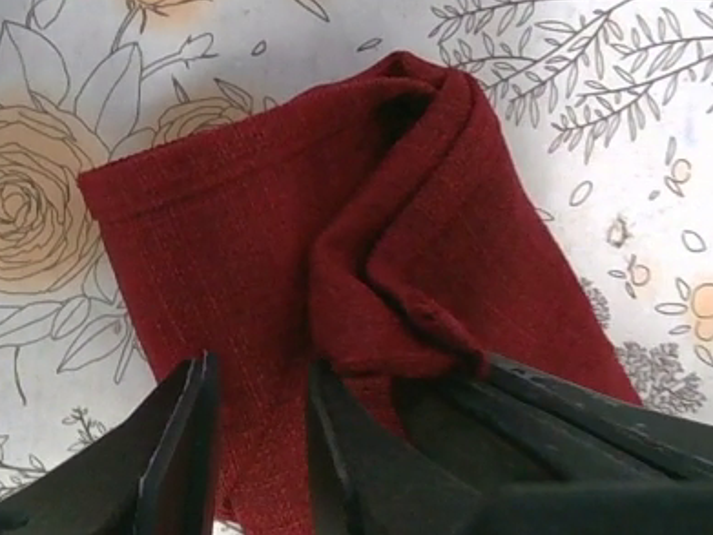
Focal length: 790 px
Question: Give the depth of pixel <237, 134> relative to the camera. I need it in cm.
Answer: Roughly 14.7 cm

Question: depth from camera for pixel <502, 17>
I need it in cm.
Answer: Roughly 18.4 cm

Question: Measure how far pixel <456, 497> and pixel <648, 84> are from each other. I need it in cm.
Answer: Roughly 15.1 cm

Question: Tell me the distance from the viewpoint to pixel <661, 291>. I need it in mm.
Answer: Roughly 216 mm

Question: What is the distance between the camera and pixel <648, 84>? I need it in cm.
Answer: Roughly 20.2 cm

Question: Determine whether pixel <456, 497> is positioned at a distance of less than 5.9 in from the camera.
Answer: Yes

